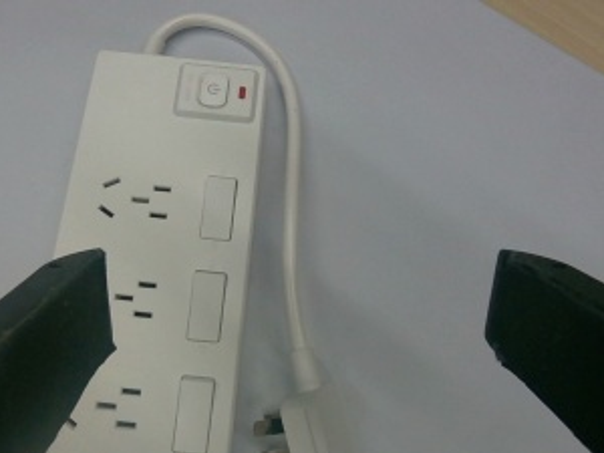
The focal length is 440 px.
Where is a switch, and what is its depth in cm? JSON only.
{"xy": [196, 387], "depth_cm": 17.5}
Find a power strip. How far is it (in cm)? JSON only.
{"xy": [164, 176], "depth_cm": 19.8}
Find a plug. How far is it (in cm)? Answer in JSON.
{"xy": [309, 419], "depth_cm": 16.6}
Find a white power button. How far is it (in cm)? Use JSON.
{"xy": [214, 81], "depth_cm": 21.1}
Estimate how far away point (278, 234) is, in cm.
21.9
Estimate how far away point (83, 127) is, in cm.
20.3
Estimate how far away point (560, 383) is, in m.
0.076
